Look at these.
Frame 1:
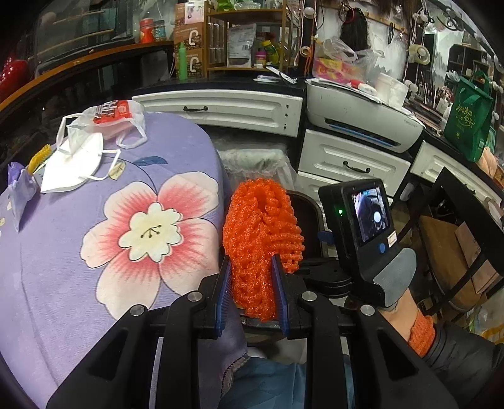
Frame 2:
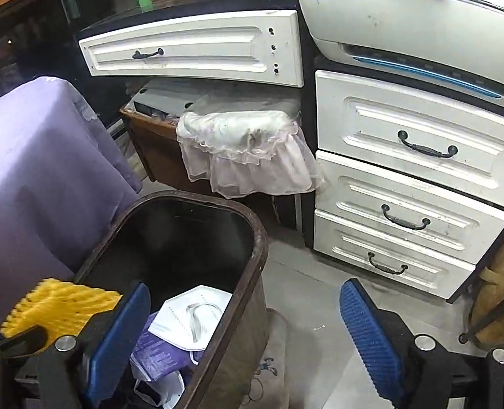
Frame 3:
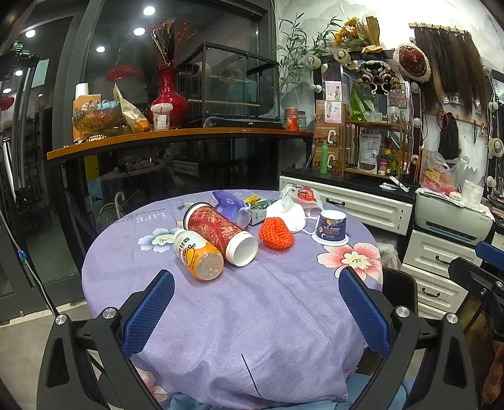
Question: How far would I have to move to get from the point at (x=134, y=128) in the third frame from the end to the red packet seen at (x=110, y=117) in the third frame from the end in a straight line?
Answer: 0.061 metres

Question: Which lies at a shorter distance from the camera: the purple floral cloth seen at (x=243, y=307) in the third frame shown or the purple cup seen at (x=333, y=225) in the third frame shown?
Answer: The purple floral cloth

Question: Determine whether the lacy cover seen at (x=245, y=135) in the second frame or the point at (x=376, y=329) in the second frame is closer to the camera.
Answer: The point at (x=376, y=329) in the second frame

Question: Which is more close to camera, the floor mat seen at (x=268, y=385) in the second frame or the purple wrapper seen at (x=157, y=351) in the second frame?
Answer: The purple wrapper

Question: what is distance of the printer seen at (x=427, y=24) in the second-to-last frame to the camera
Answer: 0.274 metres

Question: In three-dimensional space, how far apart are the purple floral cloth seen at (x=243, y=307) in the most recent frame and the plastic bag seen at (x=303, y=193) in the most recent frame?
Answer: 0.436 metres

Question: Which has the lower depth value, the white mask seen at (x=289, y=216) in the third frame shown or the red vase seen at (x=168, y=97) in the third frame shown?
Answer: The white mask

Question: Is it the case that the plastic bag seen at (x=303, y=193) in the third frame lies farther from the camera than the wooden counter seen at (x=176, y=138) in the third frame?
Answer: No

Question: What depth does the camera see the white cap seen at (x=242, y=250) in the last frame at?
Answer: 0.355 metres

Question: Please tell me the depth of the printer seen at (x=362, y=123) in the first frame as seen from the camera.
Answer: 0.480 metres

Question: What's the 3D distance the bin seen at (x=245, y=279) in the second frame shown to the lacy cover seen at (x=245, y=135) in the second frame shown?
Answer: 0.394 metres

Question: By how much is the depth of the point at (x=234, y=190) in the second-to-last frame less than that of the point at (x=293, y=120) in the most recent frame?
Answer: 0.483 metres

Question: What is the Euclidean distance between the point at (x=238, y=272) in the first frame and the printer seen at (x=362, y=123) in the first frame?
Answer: 0.594 metres

